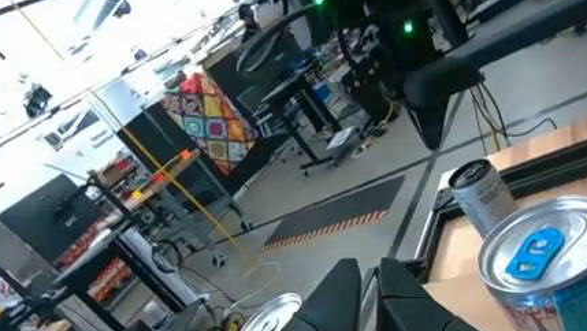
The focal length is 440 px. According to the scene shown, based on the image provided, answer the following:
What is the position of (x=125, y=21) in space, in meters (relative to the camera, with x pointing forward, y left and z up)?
(5.040, 1.817, 1.554)

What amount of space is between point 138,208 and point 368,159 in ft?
6.67

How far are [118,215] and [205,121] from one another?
2369 millimetres

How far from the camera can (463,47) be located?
1076mm

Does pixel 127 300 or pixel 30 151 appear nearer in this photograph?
pixel 127 300

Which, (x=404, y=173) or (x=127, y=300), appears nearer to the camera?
(x=404, y=173)

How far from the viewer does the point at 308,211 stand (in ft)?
12.87

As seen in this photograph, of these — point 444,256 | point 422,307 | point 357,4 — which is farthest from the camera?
point 444,256

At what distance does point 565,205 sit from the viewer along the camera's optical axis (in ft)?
0.54

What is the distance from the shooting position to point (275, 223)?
4174mm

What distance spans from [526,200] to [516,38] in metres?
0.45

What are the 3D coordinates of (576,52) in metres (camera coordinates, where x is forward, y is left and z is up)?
(3.166, -2.067, 0.825)

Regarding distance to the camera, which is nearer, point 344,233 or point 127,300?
point 344,233

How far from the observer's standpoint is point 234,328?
9.612 ft

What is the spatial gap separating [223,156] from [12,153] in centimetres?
216.6

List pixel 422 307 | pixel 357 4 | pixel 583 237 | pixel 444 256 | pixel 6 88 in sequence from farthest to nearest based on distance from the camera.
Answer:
pixel 6 88 > pixel 444 256 > pixel 357 4 > pixel 583 237 > pixel 422 307

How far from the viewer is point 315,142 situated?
506.1 cm

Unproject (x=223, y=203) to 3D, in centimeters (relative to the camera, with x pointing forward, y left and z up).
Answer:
(486.4, 75.3, -41.6)

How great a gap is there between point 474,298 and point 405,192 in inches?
108.68

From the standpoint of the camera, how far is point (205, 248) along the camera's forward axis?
462.5 cm

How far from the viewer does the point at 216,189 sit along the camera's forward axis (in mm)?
4849

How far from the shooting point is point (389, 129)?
4.45 meters
